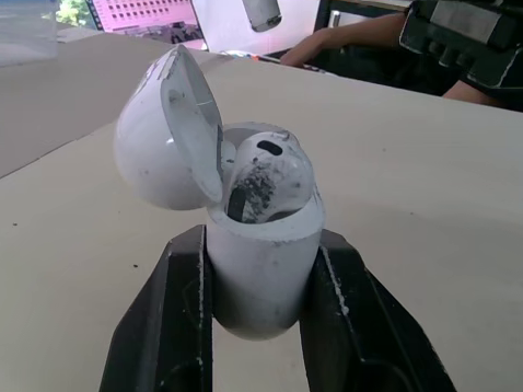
I'm about to grab the earbud seen at (271, 186). How wide is it in millimeters?
14 millimetres
Distance of the lid seen at (169, 137) from the lens in millimeters?
59 millimetres
distance camera the earbud seen at (271, 186)
[millimeters]
68 millimetres
